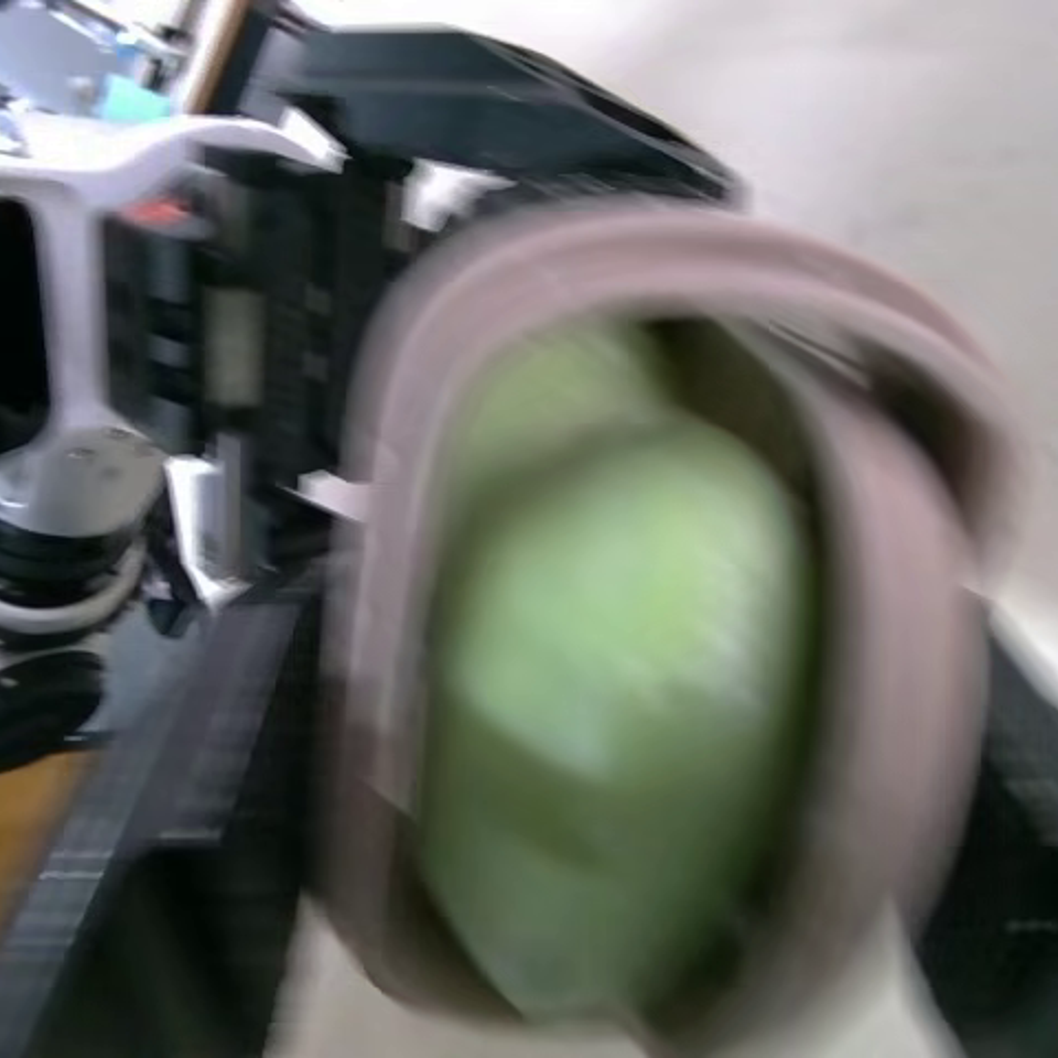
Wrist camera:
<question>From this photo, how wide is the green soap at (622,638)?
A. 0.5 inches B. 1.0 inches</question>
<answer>B</answer>
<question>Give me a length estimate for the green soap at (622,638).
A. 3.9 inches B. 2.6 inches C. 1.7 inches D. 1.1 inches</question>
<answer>C</answer>
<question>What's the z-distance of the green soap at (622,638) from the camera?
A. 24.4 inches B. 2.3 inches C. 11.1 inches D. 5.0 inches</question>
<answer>B</answer>
